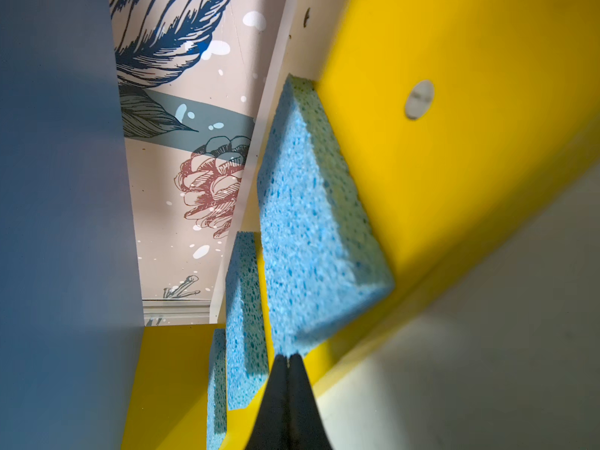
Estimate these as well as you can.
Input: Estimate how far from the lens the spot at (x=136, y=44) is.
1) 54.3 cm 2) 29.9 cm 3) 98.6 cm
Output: 2) 29.9 cm
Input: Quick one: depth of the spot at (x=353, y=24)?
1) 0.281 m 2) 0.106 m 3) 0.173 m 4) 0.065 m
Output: 2) 0.106 m
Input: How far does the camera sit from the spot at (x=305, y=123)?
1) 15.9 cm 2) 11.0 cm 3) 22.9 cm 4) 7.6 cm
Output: 2) 11.0 cm
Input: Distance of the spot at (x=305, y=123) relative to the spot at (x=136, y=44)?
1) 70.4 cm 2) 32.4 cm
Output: 2) 32.4 cm
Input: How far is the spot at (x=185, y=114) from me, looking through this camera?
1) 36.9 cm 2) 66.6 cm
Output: 1) 36.9 cm
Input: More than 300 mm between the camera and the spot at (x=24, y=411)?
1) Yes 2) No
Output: 2) No
